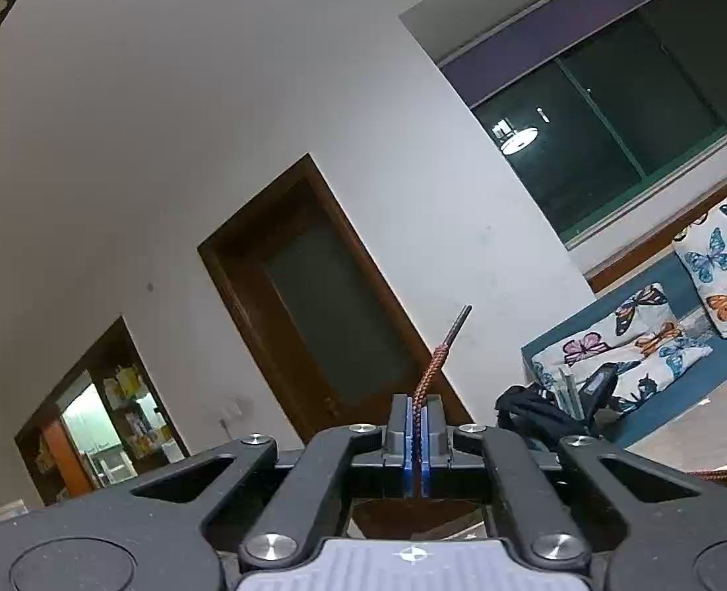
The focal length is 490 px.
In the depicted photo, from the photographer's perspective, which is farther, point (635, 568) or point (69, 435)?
point (69, 435)

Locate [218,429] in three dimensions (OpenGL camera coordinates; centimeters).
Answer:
(-87.5, -79.2, -277.5)

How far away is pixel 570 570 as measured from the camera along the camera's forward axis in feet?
0.170

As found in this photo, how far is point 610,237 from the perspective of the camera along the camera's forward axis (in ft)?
8.026

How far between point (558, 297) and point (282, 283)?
5.087ft

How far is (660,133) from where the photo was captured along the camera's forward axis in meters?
2.413

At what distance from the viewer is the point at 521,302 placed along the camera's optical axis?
2.146 metres

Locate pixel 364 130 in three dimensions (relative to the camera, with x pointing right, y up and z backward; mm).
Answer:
(-5, 823, -2360)

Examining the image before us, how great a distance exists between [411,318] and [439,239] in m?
0.398

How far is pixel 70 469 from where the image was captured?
3.612 m

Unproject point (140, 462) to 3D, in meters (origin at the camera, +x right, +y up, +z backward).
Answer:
(-1.636, -1.195, -3.157)

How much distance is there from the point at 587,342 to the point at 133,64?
2381mm

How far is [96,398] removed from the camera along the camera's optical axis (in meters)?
3.587

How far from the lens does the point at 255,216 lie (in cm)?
261.1

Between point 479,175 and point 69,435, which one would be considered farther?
point 69,435

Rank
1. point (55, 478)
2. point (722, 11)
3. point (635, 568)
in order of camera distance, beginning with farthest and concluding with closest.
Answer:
point (55, 478) > point (722, 11) > point (635, 568)

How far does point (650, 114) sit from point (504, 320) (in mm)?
1621

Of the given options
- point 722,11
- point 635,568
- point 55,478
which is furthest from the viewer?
point 55,478

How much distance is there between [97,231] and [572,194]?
9.822 ft

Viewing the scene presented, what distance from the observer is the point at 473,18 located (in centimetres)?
251.0

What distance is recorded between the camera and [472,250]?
2211 millimetres

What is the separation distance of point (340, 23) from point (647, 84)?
6.105 ft
